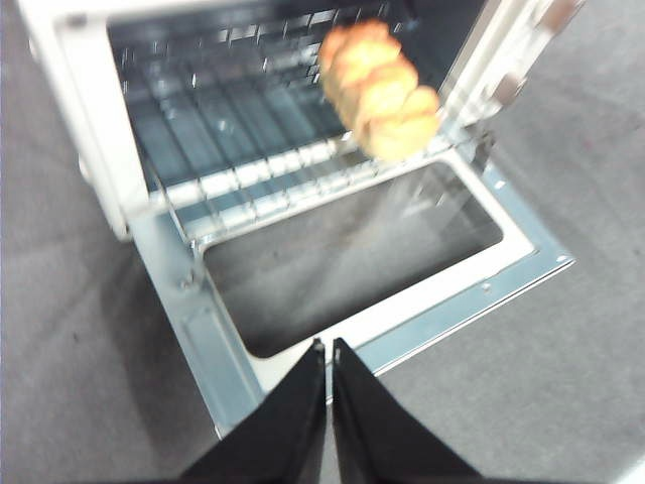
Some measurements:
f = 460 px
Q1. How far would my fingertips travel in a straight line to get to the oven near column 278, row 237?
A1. roughly 24.5 cm

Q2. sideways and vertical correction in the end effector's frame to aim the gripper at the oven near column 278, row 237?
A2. left by 4.2 cm, then down by 5.4 cm

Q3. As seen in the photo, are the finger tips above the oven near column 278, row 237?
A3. no

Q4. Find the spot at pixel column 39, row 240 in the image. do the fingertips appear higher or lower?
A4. lower

